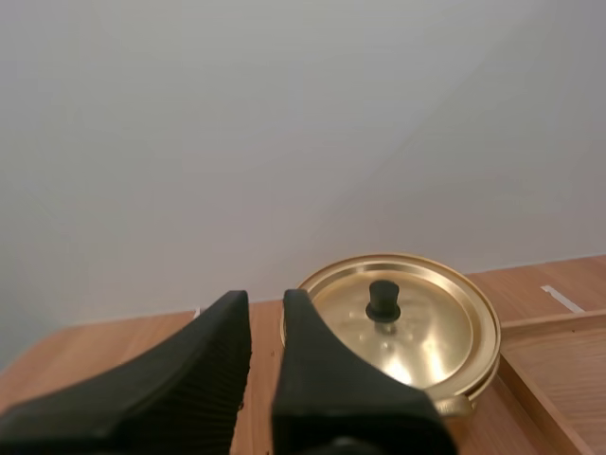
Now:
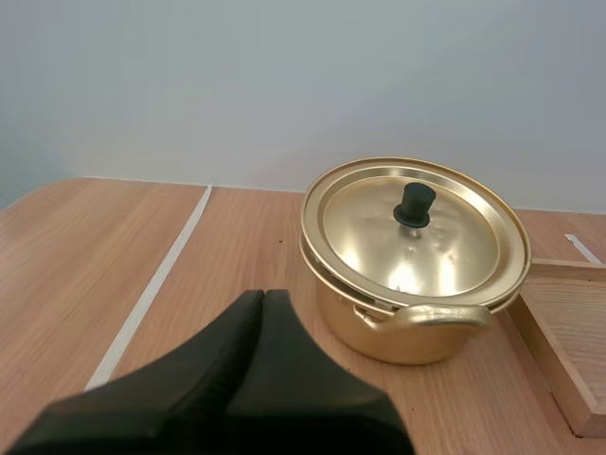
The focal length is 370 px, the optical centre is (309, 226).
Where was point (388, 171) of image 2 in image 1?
[354, 269]
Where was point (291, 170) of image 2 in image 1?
[272, 279]
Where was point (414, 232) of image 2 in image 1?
[388, 328]
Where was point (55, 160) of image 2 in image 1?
[46, 314]
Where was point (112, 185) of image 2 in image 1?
[103, 327]
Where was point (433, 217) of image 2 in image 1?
[403, 308]
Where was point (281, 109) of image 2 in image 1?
[252, 227]
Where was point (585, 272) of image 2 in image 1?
[566, 324]
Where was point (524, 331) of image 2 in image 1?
[522, 400]
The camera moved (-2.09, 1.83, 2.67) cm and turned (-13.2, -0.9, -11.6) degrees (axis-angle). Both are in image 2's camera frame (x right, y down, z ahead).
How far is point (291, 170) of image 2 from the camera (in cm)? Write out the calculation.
Match in image 1: (272, 279)
Lens distortion: small
Without the rotation = (272, 279) rotated by (13.2, 0.9, 11.6) degrees = (277, 186)
Parallax in y = 186 - 170 = 16 px
Pixels from centre = 186 - 226 = -40 px
Depth = (focal length * move down - pixels from centre * move ahead) / parallax = (370 * 1.83 - (-40) * 2.67) / 16 = (677.1 - (-106.8)) / 16 = 783.9 / 16 = 49.0 cm
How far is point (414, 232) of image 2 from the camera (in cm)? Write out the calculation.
Match in image 1: (388, 328)
Lens distortion: small
Without the rotation = (388, 328) rotated by (13.2, 0.9, 11.6) degrees = (378, 255)
Parallax in x = 378 - 414 = -36 px
Pixels from centre = 378 - 309 = 69 px
Depth = (focal length * move right - pixels from centre * move ahead) / parallax = (370 * (-2.09) - 69 * 2.67) / (-36) = (-773.3 - 184.23) / (-36) = -957.53 / (-36) = 26.6 cm
